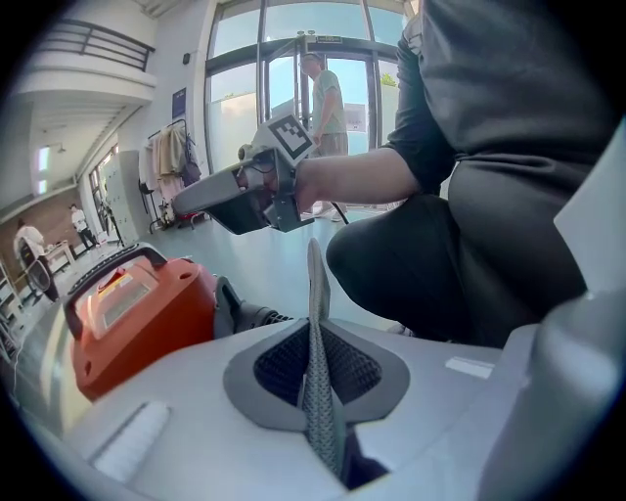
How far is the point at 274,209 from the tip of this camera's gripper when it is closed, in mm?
144

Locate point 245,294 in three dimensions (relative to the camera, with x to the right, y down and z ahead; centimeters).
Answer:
(-35.3, 24.3, 71.1)

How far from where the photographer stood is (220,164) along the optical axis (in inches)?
72.39

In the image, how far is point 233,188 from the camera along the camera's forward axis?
5.65 inches

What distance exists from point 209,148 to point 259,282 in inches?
90.10

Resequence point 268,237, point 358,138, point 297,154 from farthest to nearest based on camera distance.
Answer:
1. point 358,138
2. point 268,237
3. point 297,154

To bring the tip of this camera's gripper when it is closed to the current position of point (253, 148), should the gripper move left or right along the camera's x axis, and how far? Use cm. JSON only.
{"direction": "left", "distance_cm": 8.9}

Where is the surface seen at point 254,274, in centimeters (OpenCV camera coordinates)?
(-34.9, 16.3, 84.8)

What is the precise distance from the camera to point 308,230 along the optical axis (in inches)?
54.79

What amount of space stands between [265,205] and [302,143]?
99 mm

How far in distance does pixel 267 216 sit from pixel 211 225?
1.900 meters

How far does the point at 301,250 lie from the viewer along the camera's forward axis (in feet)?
3.588

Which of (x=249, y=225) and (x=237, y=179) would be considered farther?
(x=249, y=225)

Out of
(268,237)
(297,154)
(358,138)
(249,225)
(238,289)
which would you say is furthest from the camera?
(358,138)

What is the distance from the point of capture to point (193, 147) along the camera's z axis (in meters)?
1.304

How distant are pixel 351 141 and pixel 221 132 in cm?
187.0

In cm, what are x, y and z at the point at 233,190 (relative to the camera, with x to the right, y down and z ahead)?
(-8.7, -6.3, 14.4)

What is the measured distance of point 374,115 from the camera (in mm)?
1509

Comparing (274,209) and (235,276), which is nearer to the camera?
(274,209)

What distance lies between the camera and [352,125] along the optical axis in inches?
63.19

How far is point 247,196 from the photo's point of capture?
0.567 ft

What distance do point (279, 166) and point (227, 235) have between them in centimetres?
145.7

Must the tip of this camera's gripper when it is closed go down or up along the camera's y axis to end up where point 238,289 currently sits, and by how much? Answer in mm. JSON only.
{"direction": "down", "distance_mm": 177}

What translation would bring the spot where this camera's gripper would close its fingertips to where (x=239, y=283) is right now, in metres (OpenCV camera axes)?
(-0.430, 0.152, 0.673)

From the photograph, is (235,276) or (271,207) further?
(235,276)

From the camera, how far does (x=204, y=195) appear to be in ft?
0.428

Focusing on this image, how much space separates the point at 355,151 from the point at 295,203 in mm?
2092
